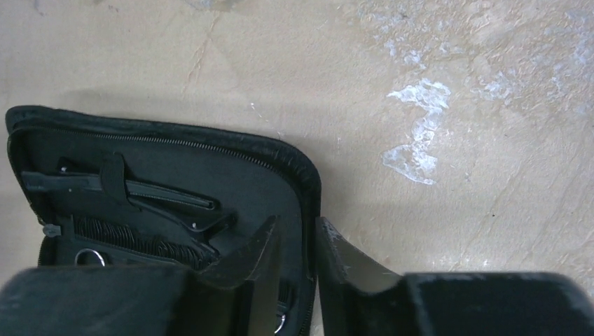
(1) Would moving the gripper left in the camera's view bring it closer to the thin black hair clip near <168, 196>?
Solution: yes
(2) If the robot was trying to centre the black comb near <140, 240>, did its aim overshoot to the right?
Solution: yes
